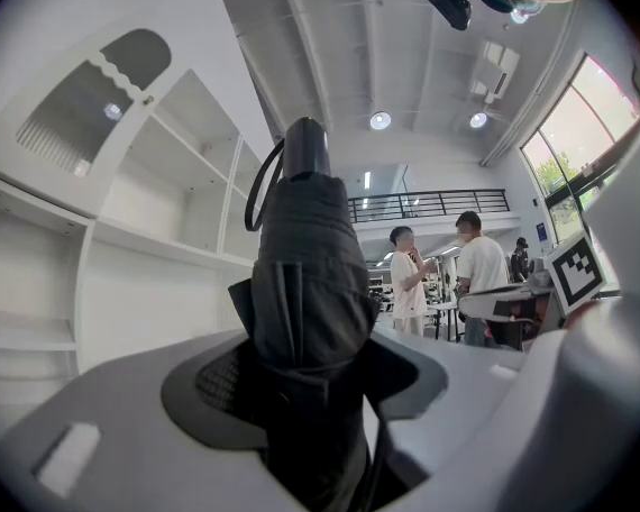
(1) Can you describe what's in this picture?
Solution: A folded black umbrella stands upright close to the camera in a bright, high-ceilinged room with white shelves on the left, a few people in the background and a large window on the right.
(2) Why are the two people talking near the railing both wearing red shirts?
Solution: Their shirts are white, not red.
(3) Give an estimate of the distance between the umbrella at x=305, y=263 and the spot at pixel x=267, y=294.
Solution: Approx. 2.4 cm
